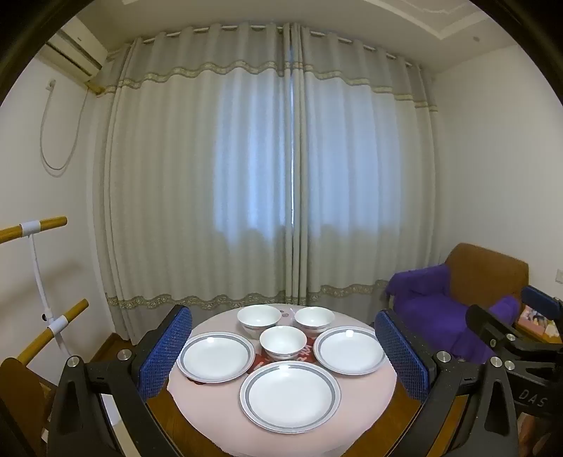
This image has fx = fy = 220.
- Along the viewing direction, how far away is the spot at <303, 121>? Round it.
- 1.21 m
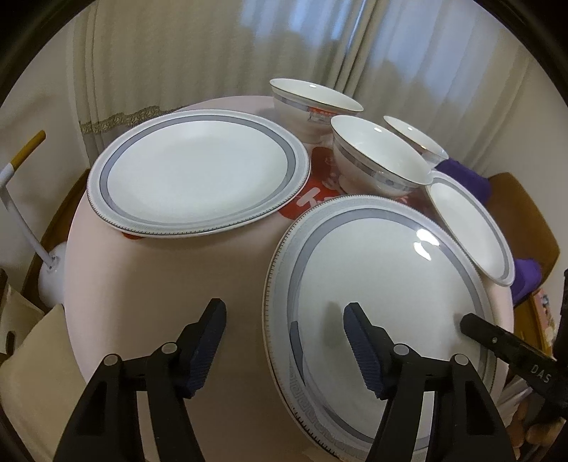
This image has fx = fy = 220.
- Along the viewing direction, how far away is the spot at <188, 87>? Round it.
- 0.77 m
